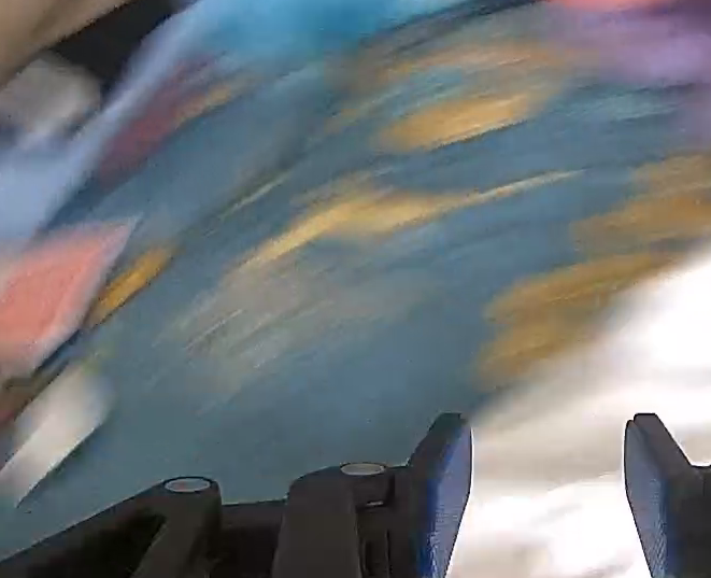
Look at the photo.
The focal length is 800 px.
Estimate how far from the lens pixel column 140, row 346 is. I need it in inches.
17.6 in.
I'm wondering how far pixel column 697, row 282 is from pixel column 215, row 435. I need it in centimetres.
approx 22.1 cm
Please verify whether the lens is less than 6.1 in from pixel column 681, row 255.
no
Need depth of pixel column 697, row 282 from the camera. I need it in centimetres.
About 27.3 cm from the camera.
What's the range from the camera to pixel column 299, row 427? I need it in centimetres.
I'd estimate 34.8 cm.
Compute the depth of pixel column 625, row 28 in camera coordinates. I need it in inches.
17.8 in, roughly.
